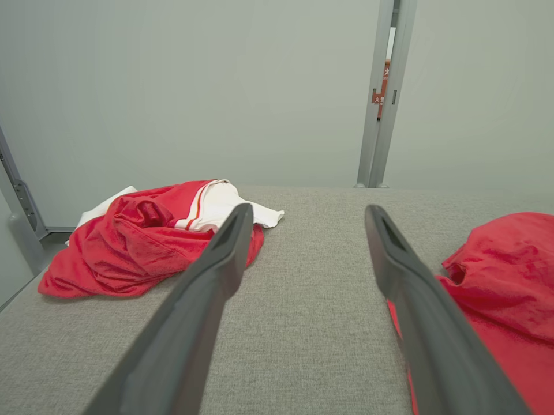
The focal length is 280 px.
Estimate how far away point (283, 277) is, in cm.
28.6
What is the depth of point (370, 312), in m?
0.253
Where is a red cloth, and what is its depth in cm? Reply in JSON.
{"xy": [127, 251], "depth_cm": 25.6}
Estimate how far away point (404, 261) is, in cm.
7.9
